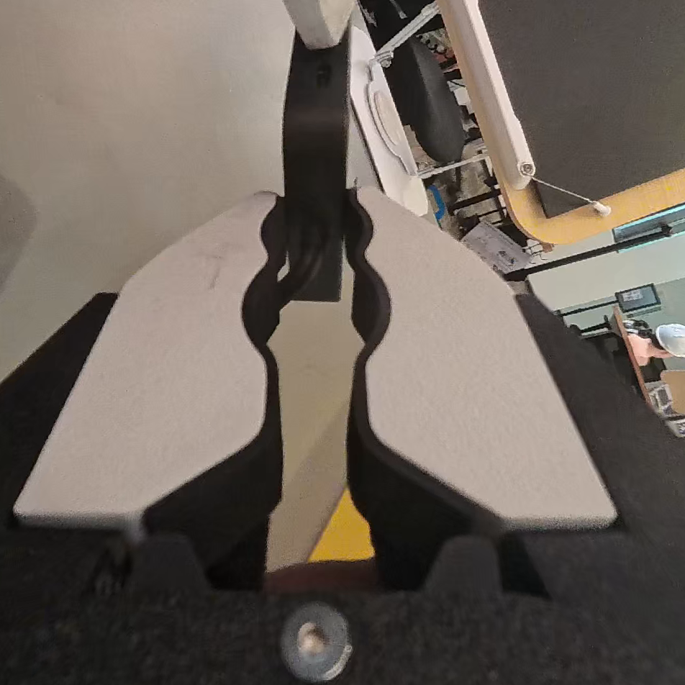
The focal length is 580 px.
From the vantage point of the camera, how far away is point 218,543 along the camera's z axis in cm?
7.9

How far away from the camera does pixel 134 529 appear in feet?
0.215

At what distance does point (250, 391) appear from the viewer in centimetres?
7.9

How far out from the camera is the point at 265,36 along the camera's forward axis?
384mm

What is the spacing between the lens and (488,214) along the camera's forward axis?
14.600 ft

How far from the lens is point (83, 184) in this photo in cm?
20.5

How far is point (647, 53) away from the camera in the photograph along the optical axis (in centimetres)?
49.3

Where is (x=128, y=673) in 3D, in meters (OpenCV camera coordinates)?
(-0.018, 0.026, 0.052)

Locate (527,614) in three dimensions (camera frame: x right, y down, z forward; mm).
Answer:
(16, 23, 57)

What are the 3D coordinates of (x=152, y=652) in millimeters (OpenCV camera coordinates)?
(-16, 25, 53)

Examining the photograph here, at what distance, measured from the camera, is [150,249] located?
0.761ft

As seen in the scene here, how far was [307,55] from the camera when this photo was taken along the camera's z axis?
0.114 m
